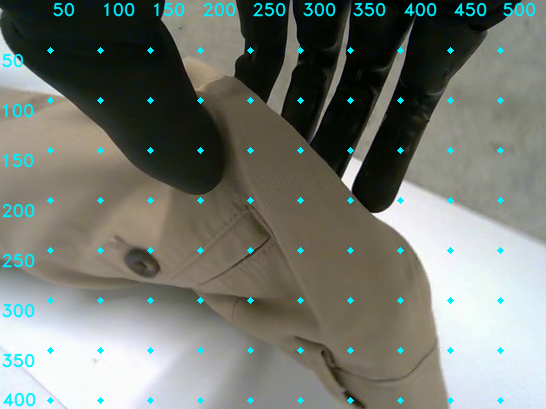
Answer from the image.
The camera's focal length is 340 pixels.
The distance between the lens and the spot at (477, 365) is 359 millimetres.
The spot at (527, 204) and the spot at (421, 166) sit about 164 millimetres from each other.
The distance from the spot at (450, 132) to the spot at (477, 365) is 338 millimetres.
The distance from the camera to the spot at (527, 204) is 516 millimetres.
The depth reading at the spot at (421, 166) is 564 millimetres.
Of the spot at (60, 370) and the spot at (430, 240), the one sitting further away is the spot at (430, 240).
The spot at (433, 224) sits 511 millimetres from the camera.
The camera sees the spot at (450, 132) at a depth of 527 millimetres.
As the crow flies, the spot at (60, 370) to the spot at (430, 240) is 471 millimetres.
